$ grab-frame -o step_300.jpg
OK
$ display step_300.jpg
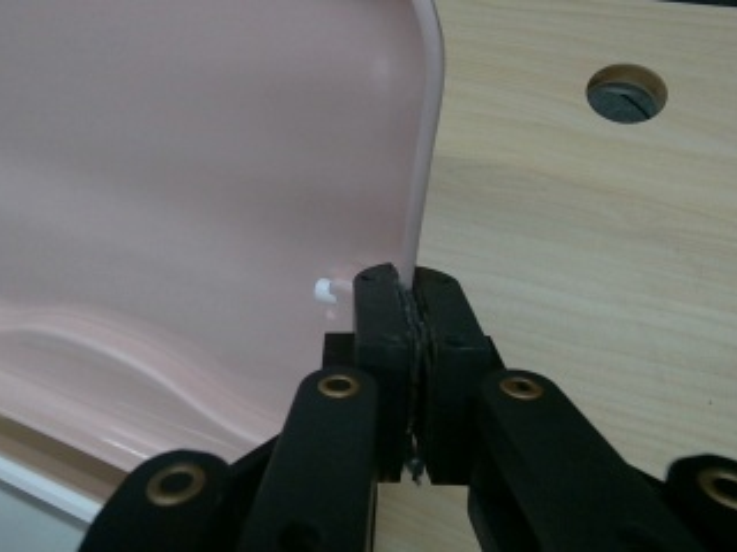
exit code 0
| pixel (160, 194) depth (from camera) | 17.4 centimetres |
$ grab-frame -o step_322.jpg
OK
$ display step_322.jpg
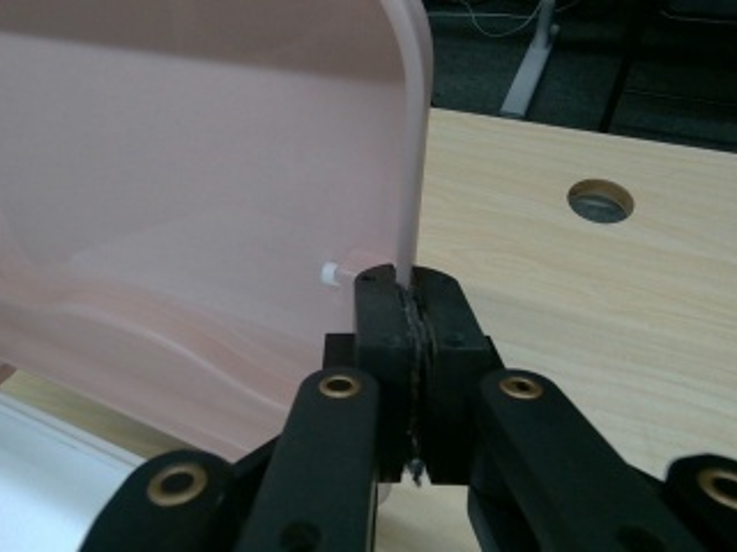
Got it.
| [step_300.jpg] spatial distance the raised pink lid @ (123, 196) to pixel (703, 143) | 33.0 centimetres |
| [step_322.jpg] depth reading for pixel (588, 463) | 5.6 centimetres |
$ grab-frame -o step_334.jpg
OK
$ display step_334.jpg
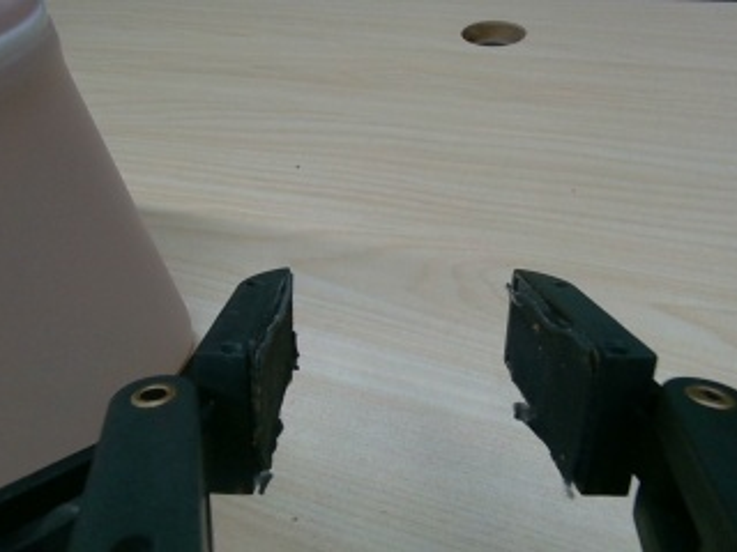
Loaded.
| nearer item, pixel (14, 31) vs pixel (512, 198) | pixel (14, 31) |
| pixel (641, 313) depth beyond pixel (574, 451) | 12.7 centimetres |
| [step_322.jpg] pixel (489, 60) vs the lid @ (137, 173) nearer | the lid @ (137, 173) |
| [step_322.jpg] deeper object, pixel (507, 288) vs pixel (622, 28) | pixel (622, 28) |
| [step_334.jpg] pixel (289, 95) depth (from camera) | 34.9 centimetres |
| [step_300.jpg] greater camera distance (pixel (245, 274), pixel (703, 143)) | pixel (703, 143) |
